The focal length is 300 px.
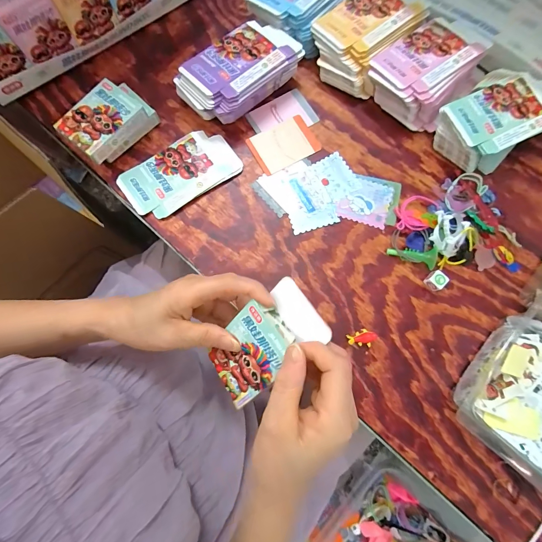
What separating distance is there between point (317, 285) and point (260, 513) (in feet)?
0.770

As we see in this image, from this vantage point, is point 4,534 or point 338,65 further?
point 338,65

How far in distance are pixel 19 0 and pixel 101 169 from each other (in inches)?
7.58

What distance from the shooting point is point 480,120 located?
0.379 metres

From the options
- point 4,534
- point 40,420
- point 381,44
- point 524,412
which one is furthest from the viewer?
point 381,44

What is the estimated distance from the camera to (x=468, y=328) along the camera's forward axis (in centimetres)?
37.0

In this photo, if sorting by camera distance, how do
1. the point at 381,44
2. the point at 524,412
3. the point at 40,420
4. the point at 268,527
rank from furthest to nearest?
the point at 381,44 > the point at 524,412 > the point at 268,527 > the point at 40,420

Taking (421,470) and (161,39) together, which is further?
(161,39)

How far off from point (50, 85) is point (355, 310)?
0.523m

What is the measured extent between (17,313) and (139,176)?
21.2cm

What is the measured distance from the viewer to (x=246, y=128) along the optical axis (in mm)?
422

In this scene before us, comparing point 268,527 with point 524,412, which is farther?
point 524,412

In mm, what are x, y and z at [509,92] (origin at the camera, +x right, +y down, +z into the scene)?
(308, -231, 387)

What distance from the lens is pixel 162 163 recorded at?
1.325 ft

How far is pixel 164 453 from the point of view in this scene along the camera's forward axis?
25.3cm

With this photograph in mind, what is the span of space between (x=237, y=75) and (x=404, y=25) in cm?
24.2

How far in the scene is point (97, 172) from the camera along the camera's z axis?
404 mm

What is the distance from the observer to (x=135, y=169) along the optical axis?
0.403 meters

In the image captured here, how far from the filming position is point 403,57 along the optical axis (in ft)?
1.296

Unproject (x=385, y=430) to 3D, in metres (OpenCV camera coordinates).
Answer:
(0.132, 0.185, 0.346)

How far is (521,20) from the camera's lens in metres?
0.395

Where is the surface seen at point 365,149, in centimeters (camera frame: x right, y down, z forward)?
(13.3, -17.0, 41.8)

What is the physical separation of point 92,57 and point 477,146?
1.792ft
